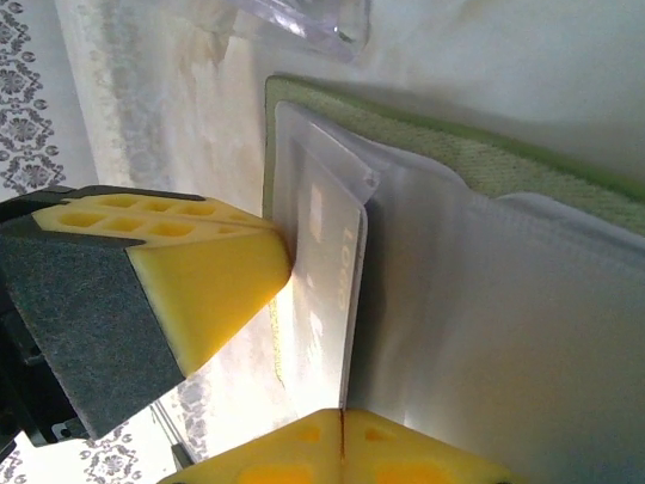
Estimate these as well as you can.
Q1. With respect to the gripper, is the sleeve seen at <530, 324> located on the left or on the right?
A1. Right

